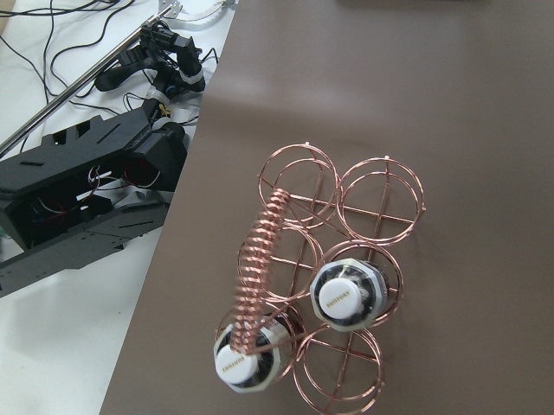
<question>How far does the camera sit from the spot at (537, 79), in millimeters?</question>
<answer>492 mm</answer>
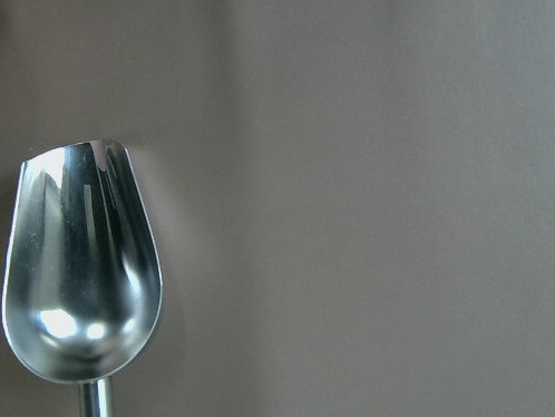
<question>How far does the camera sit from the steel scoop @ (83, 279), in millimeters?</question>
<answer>319 mm</answer>
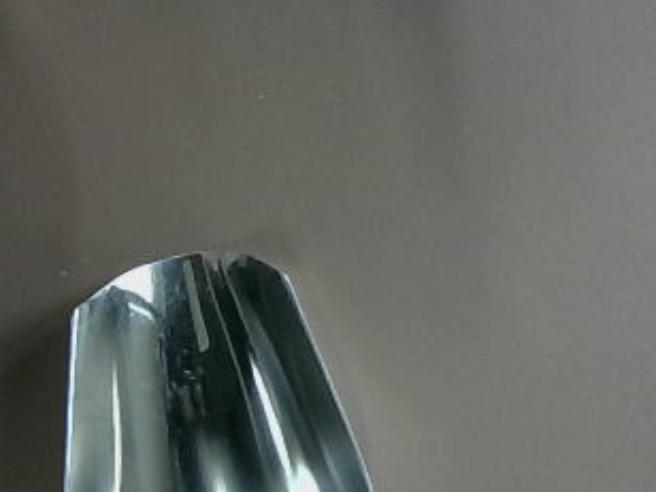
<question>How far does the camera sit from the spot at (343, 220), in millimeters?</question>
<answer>343 mm</answer>
